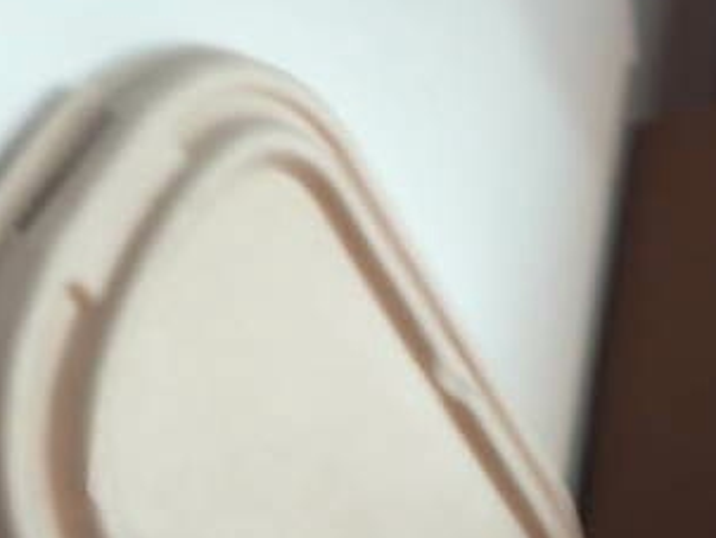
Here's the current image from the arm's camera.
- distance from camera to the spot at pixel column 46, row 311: 0.146 m.
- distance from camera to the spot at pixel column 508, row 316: 0.290 m.
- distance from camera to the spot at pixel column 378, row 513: 0.211 m.
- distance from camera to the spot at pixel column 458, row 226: 0.271 m.
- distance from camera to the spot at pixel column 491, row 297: 0.283 m.
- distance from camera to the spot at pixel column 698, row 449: 0.303 m.
